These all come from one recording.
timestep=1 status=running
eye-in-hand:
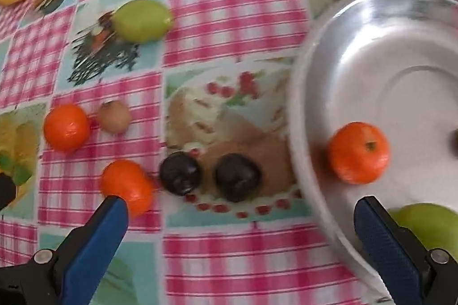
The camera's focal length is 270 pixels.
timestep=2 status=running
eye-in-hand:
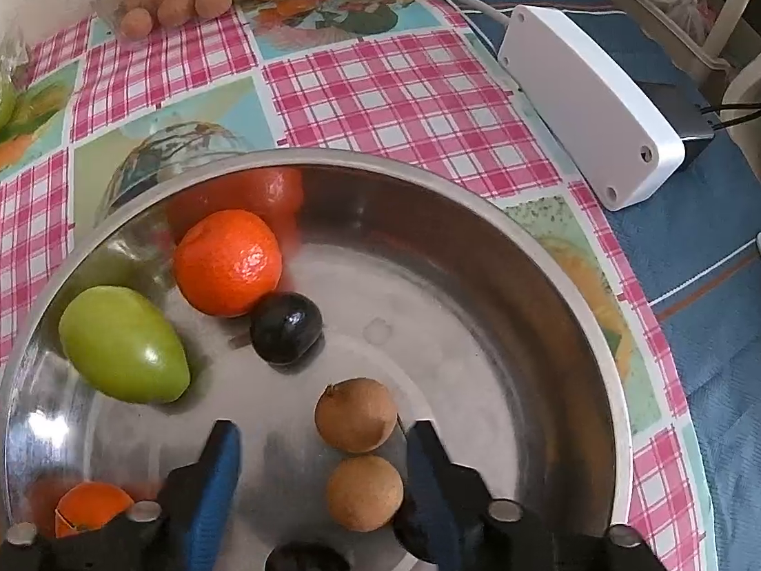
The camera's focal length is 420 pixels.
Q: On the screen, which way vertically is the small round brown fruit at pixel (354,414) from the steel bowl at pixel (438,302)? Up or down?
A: down
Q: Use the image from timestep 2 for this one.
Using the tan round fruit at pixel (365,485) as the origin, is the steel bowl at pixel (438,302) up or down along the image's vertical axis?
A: up
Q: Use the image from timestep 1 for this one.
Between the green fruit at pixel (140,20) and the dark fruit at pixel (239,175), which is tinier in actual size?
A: dark fruit
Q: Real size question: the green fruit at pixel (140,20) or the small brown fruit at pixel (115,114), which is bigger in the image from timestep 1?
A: green fruit
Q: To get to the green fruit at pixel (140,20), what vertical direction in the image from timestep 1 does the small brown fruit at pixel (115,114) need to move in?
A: up
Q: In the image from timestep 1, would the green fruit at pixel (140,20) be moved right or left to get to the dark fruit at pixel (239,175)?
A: right
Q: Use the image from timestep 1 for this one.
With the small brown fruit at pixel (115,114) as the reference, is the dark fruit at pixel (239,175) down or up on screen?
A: down
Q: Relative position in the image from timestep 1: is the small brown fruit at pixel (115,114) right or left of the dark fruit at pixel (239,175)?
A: left
